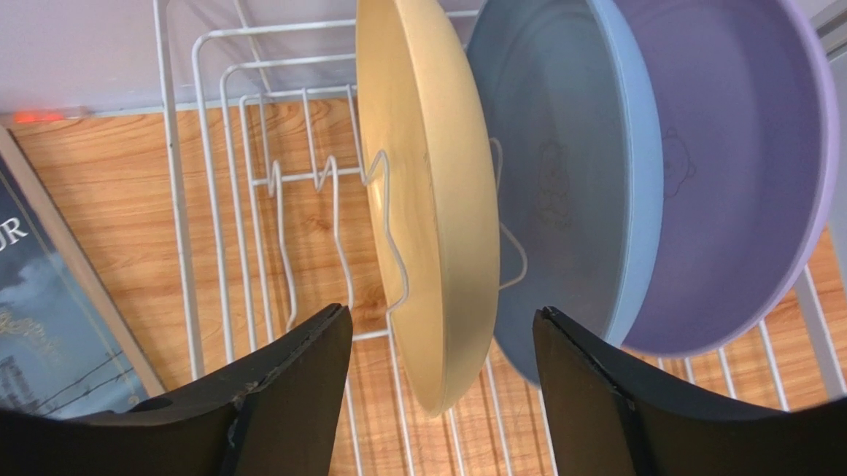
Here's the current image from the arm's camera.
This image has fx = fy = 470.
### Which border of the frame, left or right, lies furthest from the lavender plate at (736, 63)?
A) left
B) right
A

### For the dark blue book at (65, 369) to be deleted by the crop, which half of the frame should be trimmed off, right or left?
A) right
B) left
B

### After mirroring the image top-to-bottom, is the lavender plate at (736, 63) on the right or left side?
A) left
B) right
B

